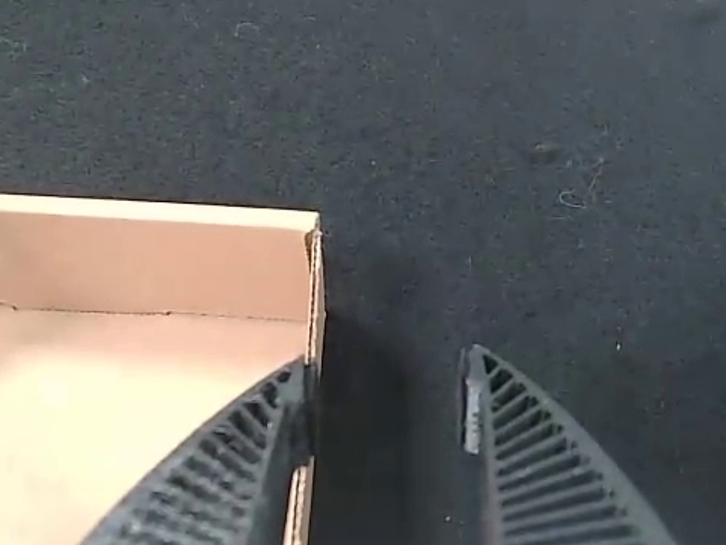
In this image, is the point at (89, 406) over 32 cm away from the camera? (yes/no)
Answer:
No
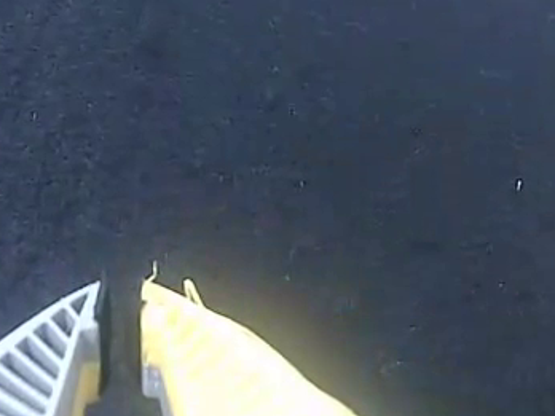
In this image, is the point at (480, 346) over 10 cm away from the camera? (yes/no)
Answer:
Yes
